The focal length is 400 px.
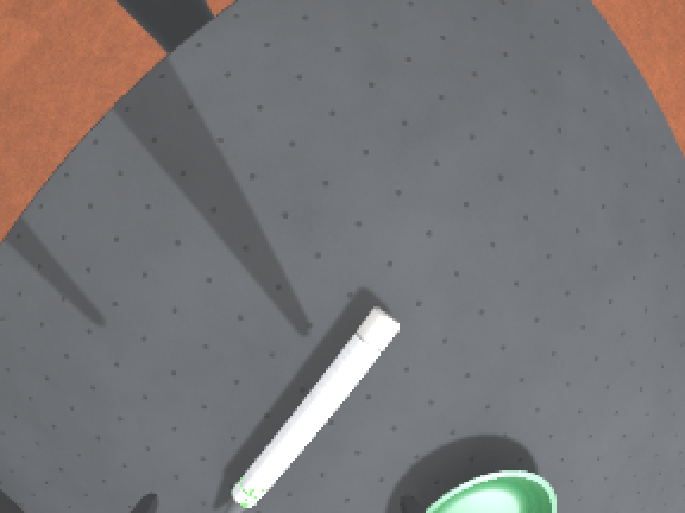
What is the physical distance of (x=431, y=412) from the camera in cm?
15.5

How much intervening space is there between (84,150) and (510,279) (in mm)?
178

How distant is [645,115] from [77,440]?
0.315 metres

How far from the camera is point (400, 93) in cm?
14.4

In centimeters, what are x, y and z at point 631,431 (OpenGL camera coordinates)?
(16.0, -8.3, -16.5)

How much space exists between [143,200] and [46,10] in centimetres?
133.3

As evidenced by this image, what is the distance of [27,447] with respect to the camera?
5.72 inches

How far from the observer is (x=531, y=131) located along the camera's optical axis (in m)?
0.149

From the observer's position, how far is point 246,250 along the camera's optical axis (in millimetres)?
145

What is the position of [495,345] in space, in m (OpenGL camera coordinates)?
(0.063, -0.034, -0.155)

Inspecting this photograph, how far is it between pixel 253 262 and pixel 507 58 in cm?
13.3

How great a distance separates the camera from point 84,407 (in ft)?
0.479

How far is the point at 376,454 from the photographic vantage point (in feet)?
0.511

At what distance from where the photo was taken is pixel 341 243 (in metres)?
0.148
